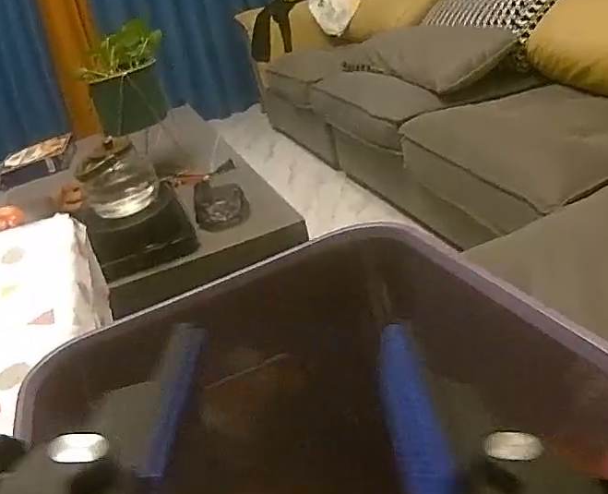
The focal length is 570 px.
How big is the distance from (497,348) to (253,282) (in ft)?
0.46

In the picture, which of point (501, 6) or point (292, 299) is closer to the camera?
point (292, 299)

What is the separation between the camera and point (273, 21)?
2.58 m

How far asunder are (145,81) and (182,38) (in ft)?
6.62

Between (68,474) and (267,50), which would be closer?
(68,474)

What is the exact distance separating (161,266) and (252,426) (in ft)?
2.19

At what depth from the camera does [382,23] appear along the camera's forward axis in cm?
221.0

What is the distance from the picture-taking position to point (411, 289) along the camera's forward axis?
0.31 m

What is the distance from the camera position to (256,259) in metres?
1.03

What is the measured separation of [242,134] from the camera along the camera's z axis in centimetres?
295.1

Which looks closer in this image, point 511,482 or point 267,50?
point 511,482

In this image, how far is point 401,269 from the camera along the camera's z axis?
0.32 meters

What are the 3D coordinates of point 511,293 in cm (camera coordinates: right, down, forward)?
(8.7, 2.0, 22.9)

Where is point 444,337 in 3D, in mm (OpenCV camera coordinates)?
(74, 48, 293)

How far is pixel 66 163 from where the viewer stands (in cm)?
169.9

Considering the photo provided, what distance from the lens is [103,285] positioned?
570 millimetres

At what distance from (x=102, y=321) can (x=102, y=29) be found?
2912 mm

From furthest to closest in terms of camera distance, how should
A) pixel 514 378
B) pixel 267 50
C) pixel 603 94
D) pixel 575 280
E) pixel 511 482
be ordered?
pixel 267 50 > pixel 603 94 > pixel 575 280 > pixel 514 378 > pixel 511 482

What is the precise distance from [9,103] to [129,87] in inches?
82.26

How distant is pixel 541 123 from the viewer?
1.24 meters

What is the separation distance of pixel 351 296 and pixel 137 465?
25.9cm

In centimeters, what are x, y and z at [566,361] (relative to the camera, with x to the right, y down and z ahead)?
(9.9, 4.4, 19.7)

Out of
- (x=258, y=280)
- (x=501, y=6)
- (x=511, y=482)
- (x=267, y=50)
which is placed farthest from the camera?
(x=267, y=50)
